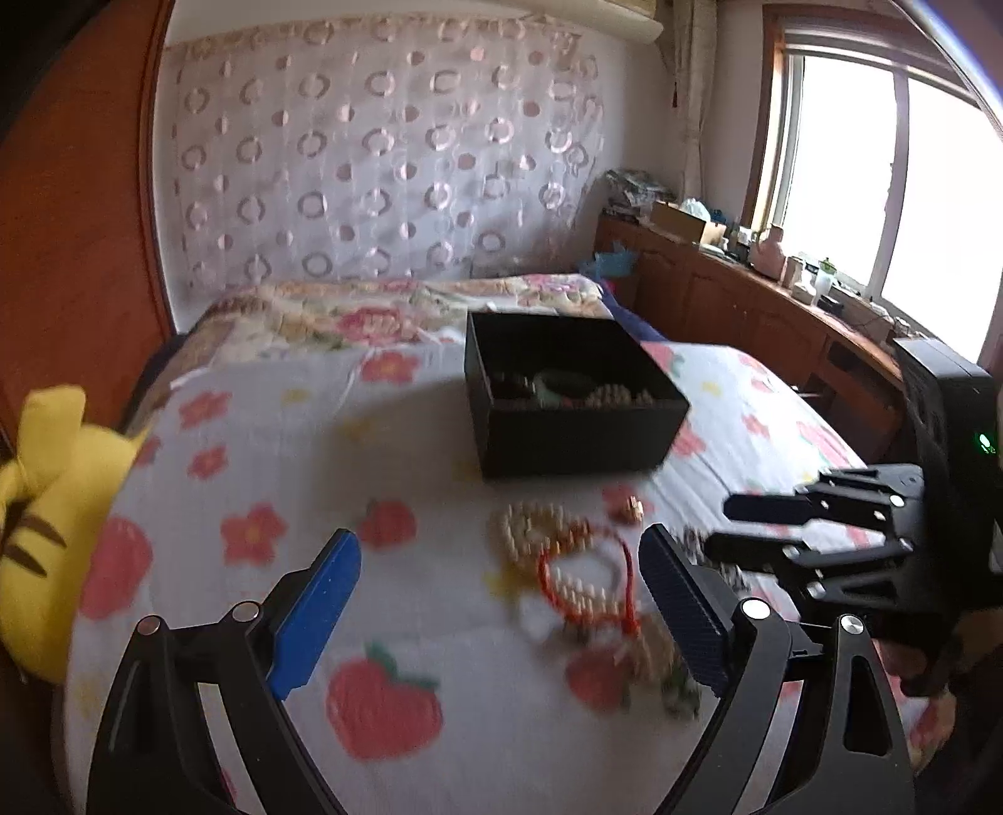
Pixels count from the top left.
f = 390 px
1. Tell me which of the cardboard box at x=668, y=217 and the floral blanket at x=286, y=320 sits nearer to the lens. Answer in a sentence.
In this photo, of the cardboard box at x=668, y=217 and the floral blanket at x=286, y=320, the one closer to the camera is the floral blanket.
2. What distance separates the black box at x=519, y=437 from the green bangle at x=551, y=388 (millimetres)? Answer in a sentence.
Going straight from the black box at x=519, y=437 to the green bangle at x=551, y=388 covers 99mm.
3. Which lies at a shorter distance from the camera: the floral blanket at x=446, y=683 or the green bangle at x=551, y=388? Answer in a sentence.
Of the floral blanket at x=446, y=683 and the green bangle at x=551, y=388, the shallower in depth is the floral blanket.
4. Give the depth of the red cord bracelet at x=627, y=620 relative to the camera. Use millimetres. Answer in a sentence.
The red cord bracelet at x=627, y=620 has a depth from the camera of 164mm.
